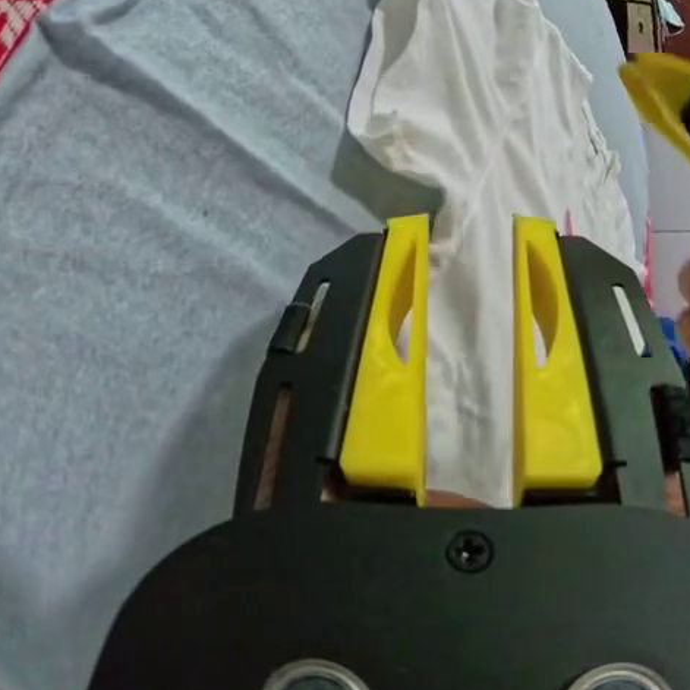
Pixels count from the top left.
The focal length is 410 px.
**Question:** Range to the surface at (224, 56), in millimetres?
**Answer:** Relative to the camera, the surface at (224, 56) sits at a depth of 129 millimetres.

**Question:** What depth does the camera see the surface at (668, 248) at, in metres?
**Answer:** In this image, the depth of the surface at (668, 248) is roughly 0.950 metres.

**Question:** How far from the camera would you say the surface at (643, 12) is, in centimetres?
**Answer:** The range from the camera to the surface at (643, 12) is 87.1 centimetres.

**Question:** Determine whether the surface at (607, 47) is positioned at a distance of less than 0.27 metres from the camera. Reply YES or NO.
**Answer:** NO

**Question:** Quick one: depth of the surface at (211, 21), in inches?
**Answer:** The z-distance from the camera to the surface at (211, 21) is 4.7 inches.

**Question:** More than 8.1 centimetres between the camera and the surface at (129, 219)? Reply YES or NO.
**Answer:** YES

